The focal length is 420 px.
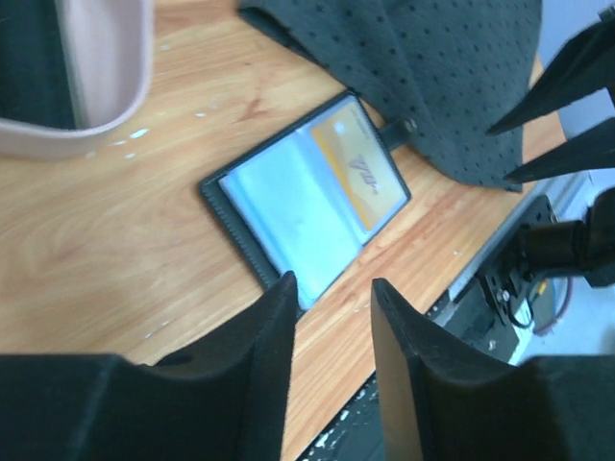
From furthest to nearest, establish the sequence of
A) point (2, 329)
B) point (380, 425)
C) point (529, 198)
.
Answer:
point (529, 198)
point (380, 425)
point (2, 329)

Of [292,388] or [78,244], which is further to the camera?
[292,388]

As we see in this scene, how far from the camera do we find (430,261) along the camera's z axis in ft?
1.18

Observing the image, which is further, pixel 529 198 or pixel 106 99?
pixel 529 198

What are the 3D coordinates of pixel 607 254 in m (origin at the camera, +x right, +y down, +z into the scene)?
(0.276, 0.021, 0.359)

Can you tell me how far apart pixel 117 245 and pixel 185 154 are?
6.3 cm

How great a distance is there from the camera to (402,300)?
4.71 inches

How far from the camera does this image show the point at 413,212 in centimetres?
35.5

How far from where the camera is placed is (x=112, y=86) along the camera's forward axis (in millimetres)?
219

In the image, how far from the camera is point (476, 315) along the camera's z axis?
396 millimetres

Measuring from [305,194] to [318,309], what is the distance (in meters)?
0.08

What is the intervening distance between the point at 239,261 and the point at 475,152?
288mm

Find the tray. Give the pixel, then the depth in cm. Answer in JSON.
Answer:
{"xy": [110, 67], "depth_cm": 22.0}

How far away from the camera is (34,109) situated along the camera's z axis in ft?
0.60

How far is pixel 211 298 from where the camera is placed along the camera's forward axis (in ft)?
0.78

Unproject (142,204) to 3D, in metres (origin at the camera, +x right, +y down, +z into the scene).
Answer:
(-0.085, -0.014, 0.221)

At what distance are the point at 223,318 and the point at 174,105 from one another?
0.403 feet

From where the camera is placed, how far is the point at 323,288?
0.27 metres
